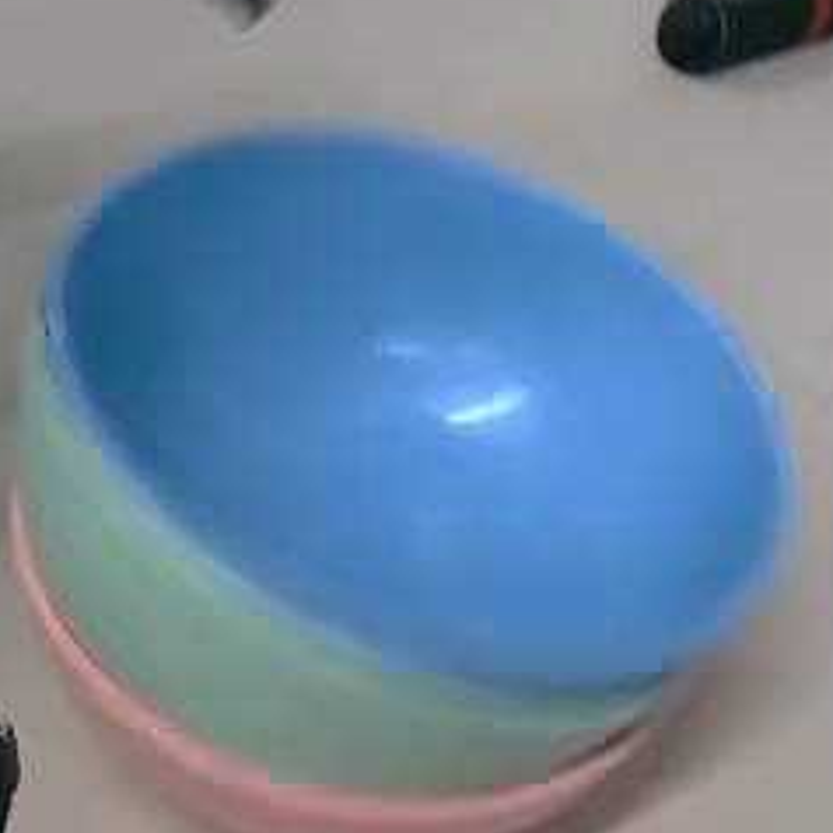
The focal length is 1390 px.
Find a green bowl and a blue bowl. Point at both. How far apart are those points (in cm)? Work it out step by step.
Green bowl: at (222, 659), depth ≈ 21.8 cm
Blue bowl: at (386, 369), depth ≈ 30.9 cm
Gap across the image ≈ 6.8 cm
Depth gap = 30.9 - 21.8 = 9.1 cm
Straight-line distance = sqrt(gap across the image^2 + depth gap^2) = sqrt(6.8^2 + 9.1^2) = 11.4 cm
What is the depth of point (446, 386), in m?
0.310
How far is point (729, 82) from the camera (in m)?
0.566
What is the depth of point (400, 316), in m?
0.308
